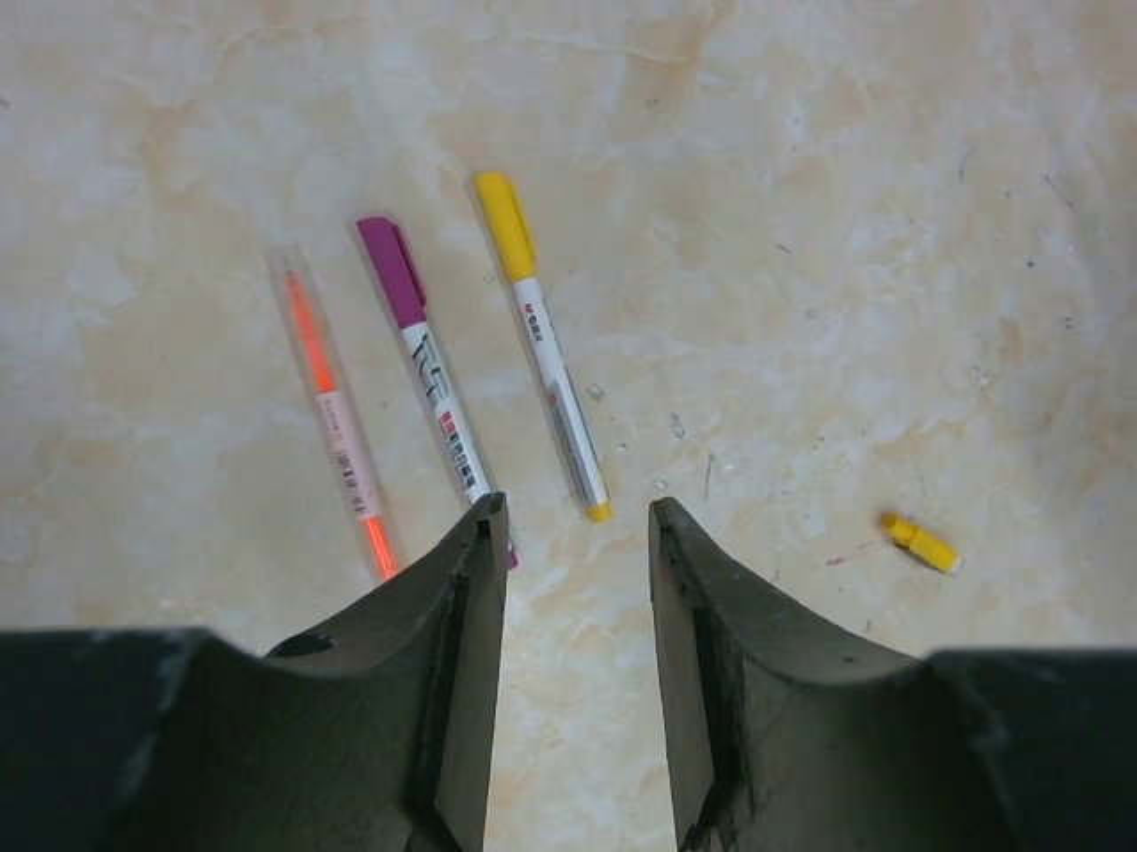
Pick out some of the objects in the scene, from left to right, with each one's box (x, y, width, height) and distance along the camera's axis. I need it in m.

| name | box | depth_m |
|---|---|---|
| orange pen | [270, 248, 128, 334] | 0.254 |
| small yellow cap | [476, 172, 61, 110] | 0.261 |
| yellow and white marker | [476, 172, 137, 350] | 0.262 |
| small yellow cap | [881, 515, 78, 58] | 0.308 |

